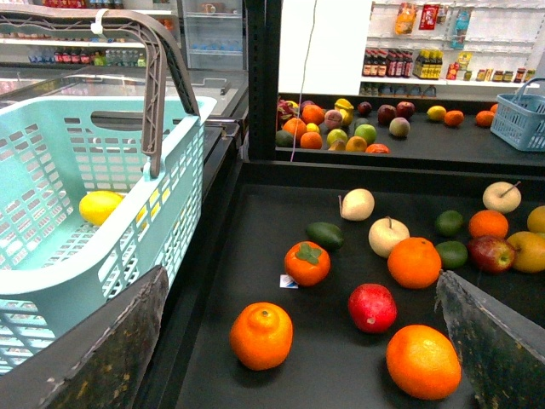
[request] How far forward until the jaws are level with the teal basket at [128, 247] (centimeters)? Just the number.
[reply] 14.1
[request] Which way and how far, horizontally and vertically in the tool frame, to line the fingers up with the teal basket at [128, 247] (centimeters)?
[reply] 12.4 left, 9.4 down
